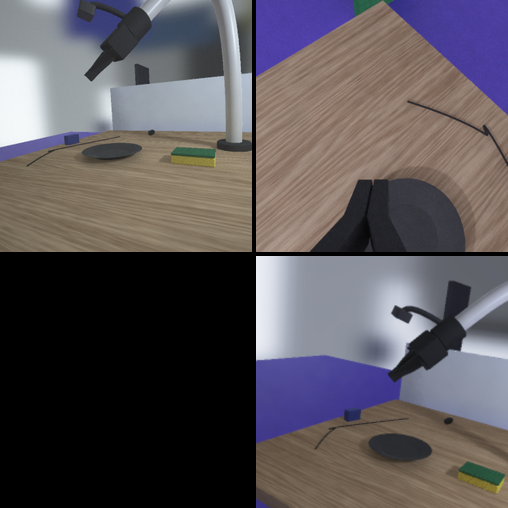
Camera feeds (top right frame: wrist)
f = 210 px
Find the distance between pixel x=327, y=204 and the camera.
~0.333 meters
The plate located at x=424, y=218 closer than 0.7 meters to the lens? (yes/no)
yes
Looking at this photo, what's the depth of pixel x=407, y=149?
~0.363 meters
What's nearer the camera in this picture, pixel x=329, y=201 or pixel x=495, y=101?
pixel x=329, y=201
